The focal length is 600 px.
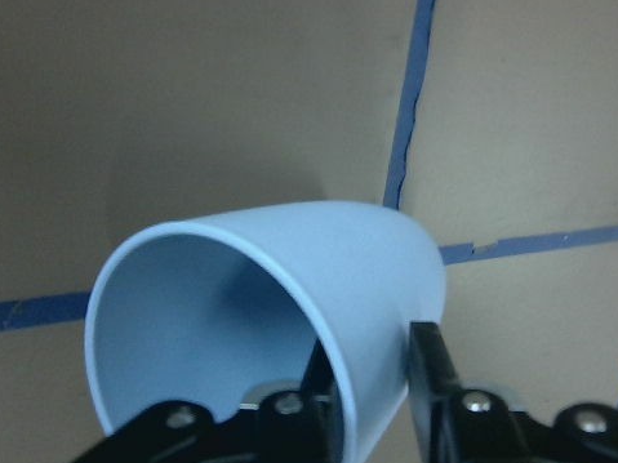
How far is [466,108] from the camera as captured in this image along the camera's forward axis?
254mm

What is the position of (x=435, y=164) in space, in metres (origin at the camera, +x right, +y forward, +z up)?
(0.054, 0.257, 0.029)

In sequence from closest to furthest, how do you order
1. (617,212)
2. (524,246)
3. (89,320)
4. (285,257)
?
1. (285,257)
2. (89,320)
3. (524,246)
4. (617,212)

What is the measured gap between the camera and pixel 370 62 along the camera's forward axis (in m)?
0.22

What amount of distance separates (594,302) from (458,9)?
21.8 cm

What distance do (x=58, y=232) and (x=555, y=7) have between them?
0.726ft

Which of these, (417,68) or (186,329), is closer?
(186,329)

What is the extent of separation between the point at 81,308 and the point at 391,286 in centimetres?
10.6

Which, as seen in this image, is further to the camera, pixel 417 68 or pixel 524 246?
pixel 524 246

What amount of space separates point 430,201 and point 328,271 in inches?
5.25

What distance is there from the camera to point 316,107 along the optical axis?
0.22 metres

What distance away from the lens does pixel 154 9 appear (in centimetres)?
17.9

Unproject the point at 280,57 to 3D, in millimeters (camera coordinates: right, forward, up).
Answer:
(-10, 204, 59)

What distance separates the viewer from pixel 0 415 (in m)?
0.20

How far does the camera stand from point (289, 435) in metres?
0.10

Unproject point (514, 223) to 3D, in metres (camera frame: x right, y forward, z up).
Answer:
(0.103, 0.298, 0.004)

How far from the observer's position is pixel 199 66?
0.19 meters

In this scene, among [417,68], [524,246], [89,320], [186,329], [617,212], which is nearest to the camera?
[89,320]

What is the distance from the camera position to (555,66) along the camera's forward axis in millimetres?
272

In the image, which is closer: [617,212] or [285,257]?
[285,257]

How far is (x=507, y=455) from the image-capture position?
0.306ft

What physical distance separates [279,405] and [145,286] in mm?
79
